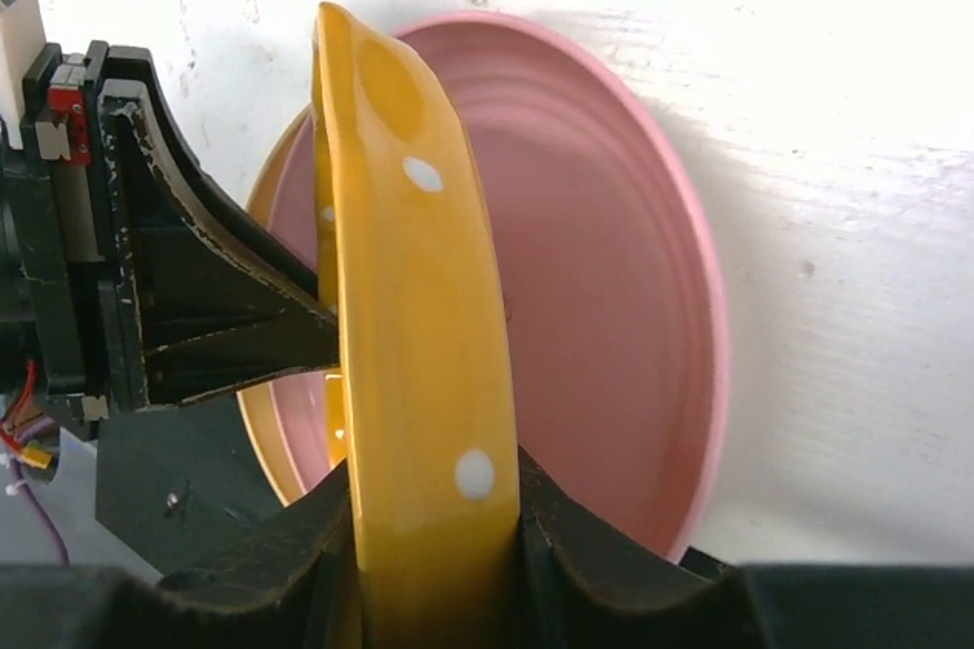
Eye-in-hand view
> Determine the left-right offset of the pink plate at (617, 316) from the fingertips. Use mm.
Right: 56 millimeters
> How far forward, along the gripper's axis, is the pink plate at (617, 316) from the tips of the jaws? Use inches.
Approx. 3 inches
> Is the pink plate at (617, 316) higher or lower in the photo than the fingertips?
Higher
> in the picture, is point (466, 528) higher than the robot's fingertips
No
